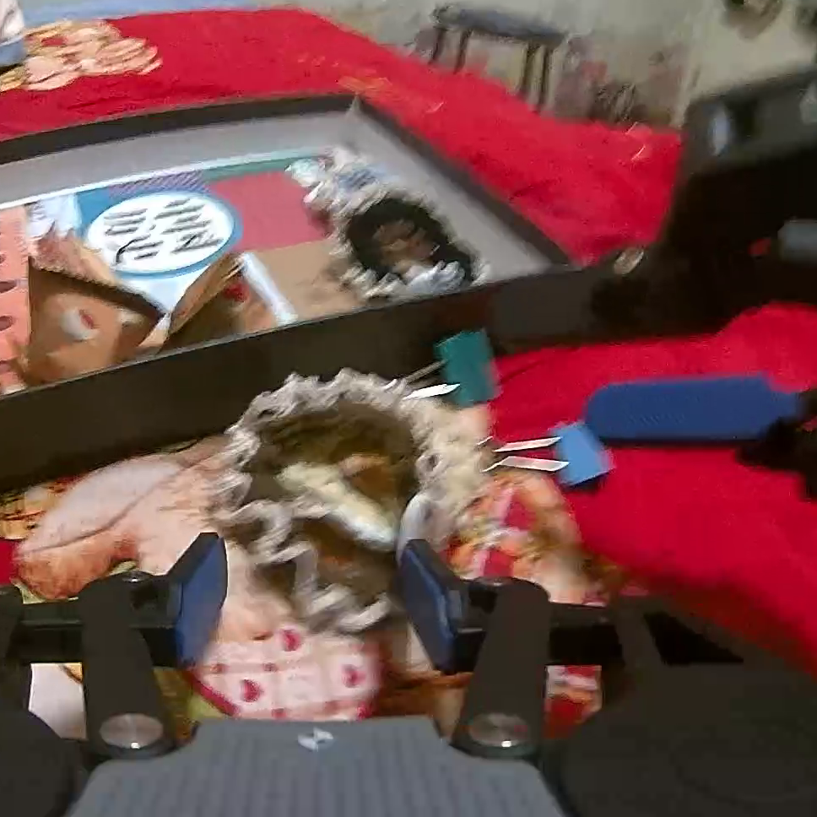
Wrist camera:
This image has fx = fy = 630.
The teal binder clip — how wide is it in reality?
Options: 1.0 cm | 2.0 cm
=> 2.0 cm
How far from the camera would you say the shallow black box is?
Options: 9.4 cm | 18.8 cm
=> 18.8 cm
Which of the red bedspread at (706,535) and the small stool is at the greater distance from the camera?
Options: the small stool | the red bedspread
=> the small stool
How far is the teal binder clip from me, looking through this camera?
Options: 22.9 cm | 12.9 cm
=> 22.9 cm
